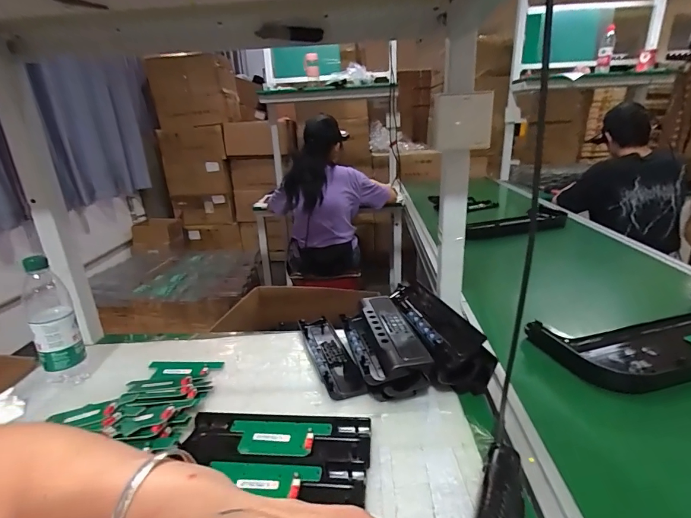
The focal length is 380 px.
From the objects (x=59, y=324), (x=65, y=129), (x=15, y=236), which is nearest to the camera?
(x=59, y=324)

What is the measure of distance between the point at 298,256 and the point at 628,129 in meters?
1.631

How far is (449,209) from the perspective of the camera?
0.668 metres

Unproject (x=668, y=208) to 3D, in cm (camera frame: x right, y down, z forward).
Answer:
(136.1, -21.1, 157.9)

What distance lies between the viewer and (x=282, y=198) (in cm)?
188.0

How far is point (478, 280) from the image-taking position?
1.420 meters

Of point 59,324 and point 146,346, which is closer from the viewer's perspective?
point 59,324

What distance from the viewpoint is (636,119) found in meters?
1.646

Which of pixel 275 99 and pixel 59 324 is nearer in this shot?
pixel 59 324

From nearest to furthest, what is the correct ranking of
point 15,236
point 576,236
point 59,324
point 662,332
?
point 59,324
point 662,332
point 576,236
point 15,236

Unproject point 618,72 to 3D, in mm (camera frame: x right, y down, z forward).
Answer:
(1545, -1057, 2124)

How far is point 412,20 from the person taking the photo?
0.601 metres

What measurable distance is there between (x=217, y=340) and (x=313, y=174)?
1162 mm

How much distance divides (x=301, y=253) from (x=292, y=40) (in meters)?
1.297

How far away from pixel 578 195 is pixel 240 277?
1.733m

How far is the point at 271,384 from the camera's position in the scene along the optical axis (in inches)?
25.25

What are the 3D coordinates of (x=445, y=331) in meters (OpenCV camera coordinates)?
(0.164, 0.119, 0.615)

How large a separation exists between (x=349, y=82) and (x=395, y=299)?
186.8cm

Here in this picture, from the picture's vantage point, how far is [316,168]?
1763 millimetres

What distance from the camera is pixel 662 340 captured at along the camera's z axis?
2.355 ft

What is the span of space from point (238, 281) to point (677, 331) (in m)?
1.689

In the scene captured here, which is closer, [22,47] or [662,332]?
[22,47]

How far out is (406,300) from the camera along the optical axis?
74.1 centimetres
